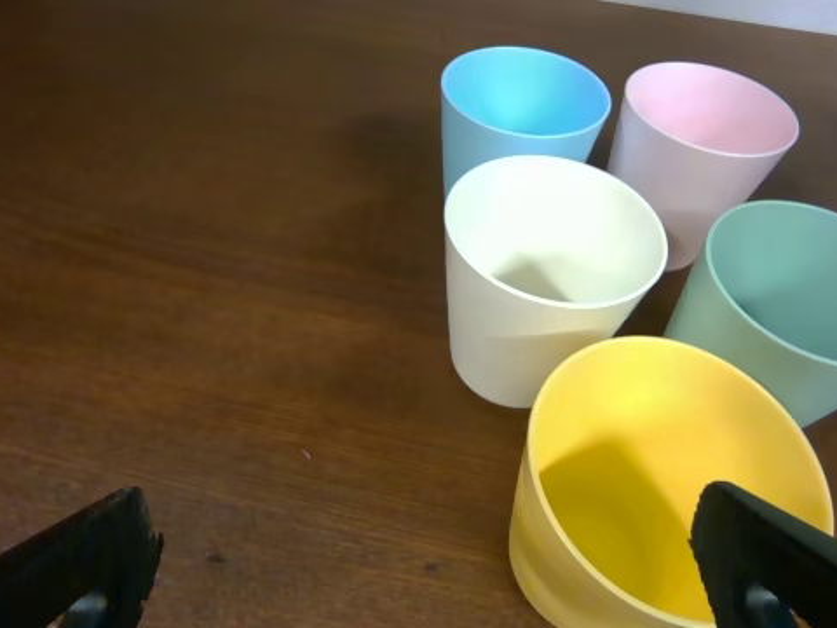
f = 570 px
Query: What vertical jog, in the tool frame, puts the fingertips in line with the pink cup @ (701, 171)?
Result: Up: 2.2 cm.
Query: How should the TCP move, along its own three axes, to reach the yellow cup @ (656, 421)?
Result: Right: 7.4 cm / down: 4.0 cm / forward: 8.0 cm.
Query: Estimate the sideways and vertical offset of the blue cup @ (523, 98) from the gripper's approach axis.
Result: Right: 4.7 cm / up: 4.5 cm.
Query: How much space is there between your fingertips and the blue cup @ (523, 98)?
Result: 24.2 cm.
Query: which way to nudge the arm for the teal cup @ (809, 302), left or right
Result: Right.
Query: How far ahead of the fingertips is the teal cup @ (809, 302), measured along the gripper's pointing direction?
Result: 13.9 cm.
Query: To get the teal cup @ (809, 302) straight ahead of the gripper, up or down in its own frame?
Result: Down.
